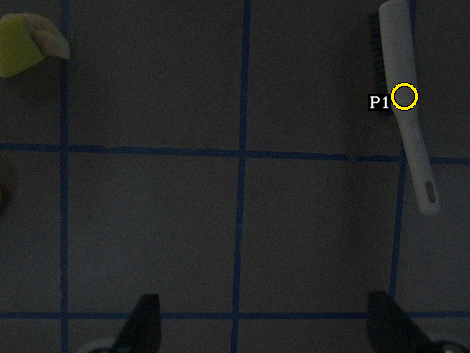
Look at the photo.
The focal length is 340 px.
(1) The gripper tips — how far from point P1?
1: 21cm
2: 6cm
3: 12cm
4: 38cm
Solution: 4: 38cm
